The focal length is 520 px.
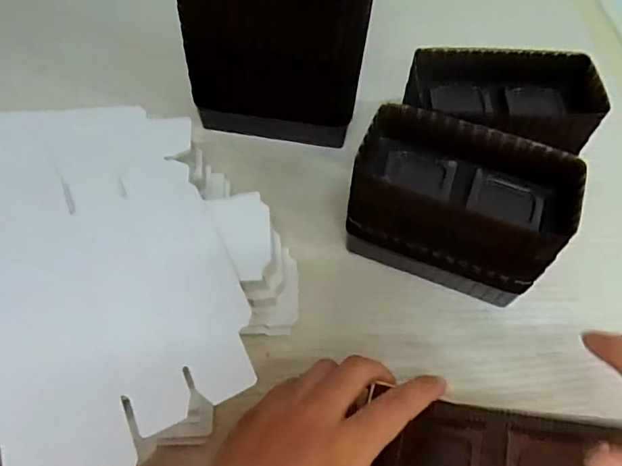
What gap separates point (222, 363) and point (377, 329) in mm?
107

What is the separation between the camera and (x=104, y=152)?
322mm

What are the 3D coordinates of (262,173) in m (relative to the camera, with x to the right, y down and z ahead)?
(-0.035, -0.044, 0.380)

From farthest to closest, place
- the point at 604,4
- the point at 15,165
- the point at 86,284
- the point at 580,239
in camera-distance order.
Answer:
the point at 604,4 > the point at 580,239 > the point at 15,165 > the point at 86,284

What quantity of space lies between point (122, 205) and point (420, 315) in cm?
19.1

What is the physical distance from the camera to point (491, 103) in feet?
1.114

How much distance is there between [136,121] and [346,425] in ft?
0.733

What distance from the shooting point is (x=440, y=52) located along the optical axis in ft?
1.110

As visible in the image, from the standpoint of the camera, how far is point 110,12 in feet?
1.580

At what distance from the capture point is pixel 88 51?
0.455 meters

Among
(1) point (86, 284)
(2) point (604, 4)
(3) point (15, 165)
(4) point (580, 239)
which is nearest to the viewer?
(1) point (86, 284)

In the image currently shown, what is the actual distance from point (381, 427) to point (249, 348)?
0.306 feet

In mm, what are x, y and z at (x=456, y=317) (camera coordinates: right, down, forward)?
(91, 52, 324)

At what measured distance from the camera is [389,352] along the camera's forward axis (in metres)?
0.311

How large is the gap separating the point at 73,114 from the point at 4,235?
93 mm

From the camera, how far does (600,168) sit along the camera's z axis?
39.4 cm

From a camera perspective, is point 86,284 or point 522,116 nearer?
point 86,284

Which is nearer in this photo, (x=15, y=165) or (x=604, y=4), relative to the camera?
(x=15, y=165)

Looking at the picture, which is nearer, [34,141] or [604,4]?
[34,141]

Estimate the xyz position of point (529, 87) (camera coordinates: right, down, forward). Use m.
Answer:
(0.145, -0.097, 0.345)

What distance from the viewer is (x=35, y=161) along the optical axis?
1.038 feet

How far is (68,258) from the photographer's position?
11.31 inches
